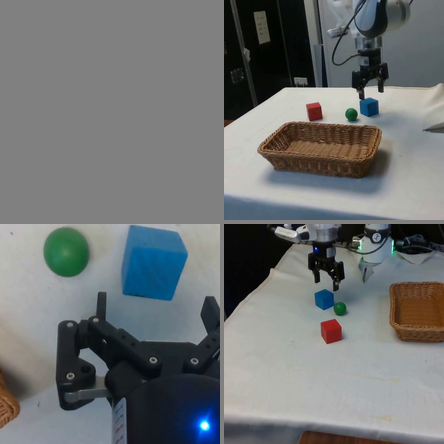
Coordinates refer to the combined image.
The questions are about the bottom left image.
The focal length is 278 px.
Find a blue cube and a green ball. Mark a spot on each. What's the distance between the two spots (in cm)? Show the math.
Blue cube: pixel (153, 262), depth ≈ 24.4 cm
Green ball: pixel (66, 251), depth ≈ 24.5 cm
Offset in the image plane ≈ 7.6 cm
Depth offset = 24.5 - 24.4 = 0.1 cm
Distance = √(offset in the image plane² + depth offset²) = √(7.6² + 0.1²) = 7.6 cm
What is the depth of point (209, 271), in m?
0.307
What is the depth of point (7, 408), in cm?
35.8
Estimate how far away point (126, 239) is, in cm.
28.0
